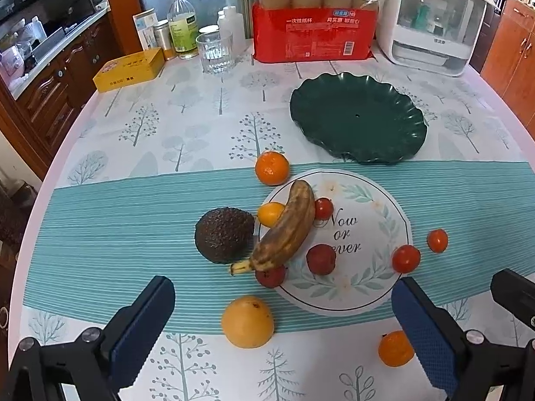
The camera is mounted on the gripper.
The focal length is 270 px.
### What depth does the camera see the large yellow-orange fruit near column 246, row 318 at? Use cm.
22.9 cm.

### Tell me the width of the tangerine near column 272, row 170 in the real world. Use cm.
4.6 cm.

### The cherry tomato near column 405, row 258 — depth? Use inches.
11.0 in.

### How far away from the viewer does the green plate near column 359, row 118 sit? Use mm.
435 mm.

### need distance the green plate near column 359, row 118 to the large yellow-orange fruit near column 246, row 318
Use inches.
14.5 in.

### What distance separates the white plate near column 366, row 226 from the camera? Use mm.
331 mm.

